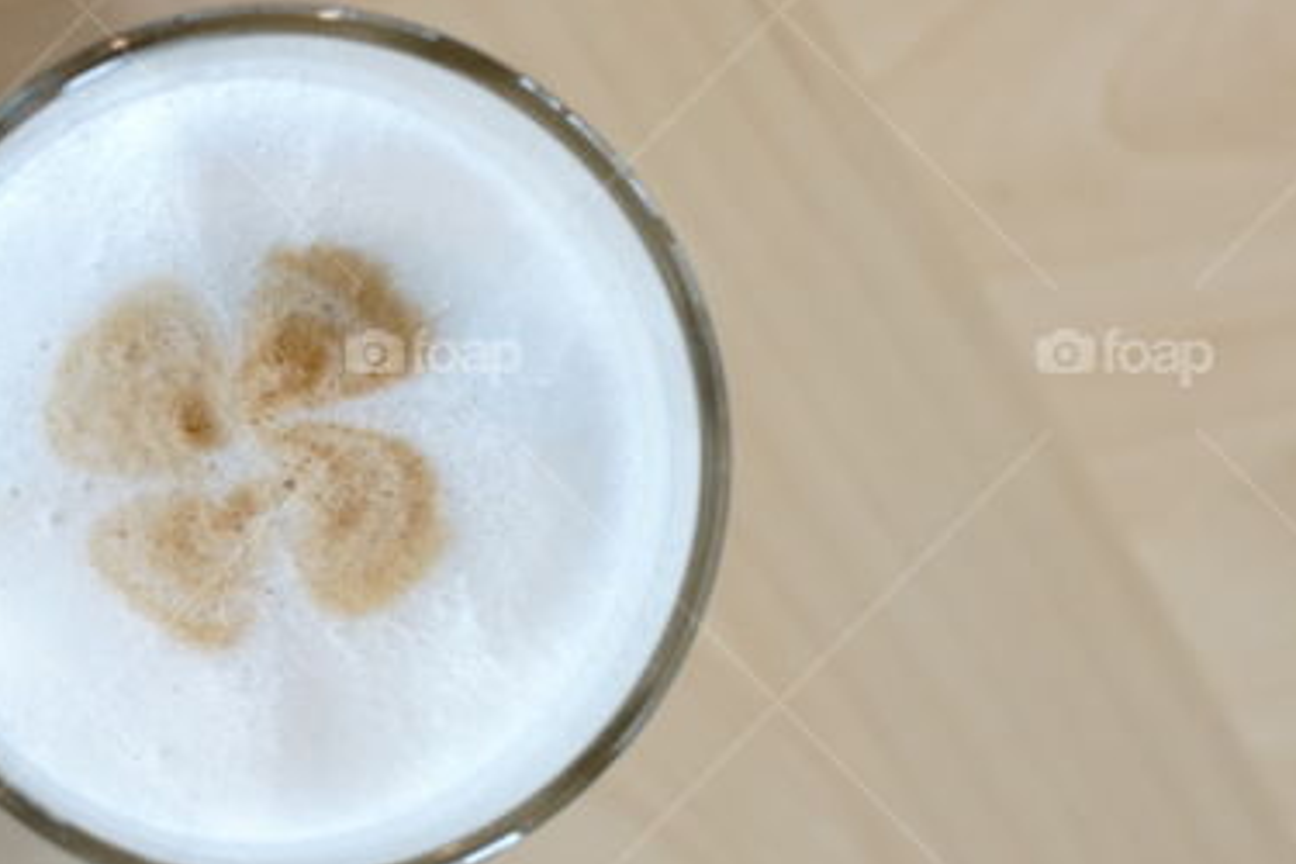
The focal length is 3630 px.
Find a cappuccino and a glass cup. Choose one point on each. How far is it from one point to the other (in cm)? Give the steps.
Cappuccino: pixel (285, 454), depth ≈ 36.2 cm
Glass cup: pixel (184, 53), depth ≈ 36.7 cm
Difference across the image ≈ 4.2 cm
Depth difference = 36.7 - 36.2 = 0.5 cm
Straight-line distance = √(difference across the image² + depth difference²) = √(4.2² + 0.5²) = 4.2 cm
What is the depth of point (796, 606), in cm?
39.8
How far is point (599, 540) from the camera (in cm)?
37.0
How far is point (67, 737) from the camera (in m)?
0.37
